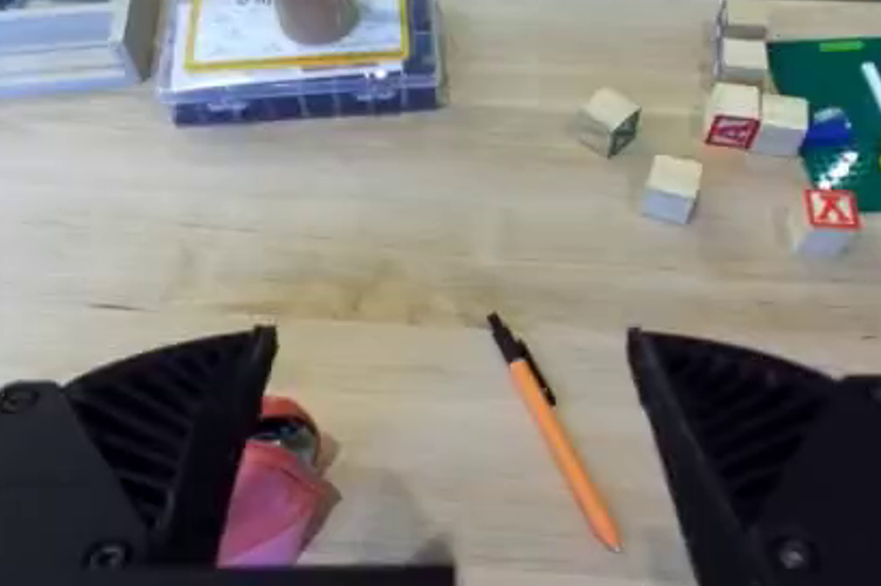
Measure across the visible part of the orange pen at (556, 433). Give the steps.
Actual span ≈ 14.9 cm
Edge pixels: (492, 313), (619, 550)
Apparent span = √((619 - 492)² + (550 - 313)²) = 269 px
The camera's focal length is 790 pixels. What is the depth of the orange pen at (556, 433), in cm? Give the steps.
Depth = focal length · actual span / apparent span = 790 · 14.9 / 269 = 43.8 cm
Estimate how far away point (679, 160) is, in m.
0.504
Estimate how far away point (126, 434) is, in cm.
13.9
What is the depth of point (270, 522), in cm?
37.7
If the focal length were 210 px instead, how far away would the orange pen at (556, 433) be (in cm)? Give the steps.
Depth = focal length · actual span / apparent span = 210 · 14.9 / 269 = 11.6 cm
